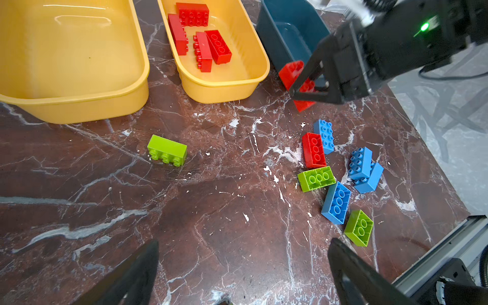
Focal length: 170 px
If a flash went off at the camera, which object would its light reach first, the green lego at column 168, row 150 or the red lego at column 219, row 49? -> the green lego
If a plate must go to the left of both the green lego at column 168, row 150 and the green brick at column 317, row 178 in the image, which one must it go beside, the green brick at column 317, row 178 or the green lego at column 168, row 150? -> the green lego
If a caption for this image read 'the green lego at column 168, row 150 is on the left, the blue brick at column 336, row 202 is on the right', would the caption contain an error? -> no
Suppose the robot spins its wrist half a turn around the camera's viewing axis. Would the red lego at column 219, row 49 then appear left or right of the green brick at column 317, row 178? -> right
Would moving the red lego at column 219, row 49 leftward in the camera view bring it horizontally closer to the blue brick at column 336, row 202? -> no
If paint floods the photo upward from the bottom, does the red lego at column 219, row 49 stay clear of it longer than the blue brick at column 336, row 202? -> yes
